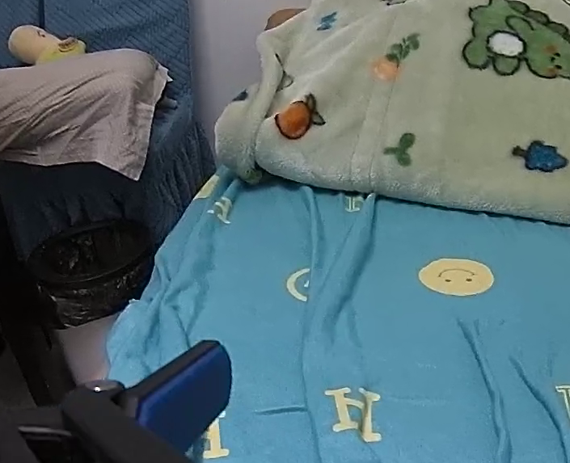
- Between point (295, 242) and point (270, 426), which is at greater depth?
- The farther one is point (295, 242).
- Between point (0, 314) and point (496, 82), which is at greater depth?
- The farther one is point (0, 314).
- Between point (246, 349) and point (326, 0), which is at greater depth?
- The farther one is point (326, 0).
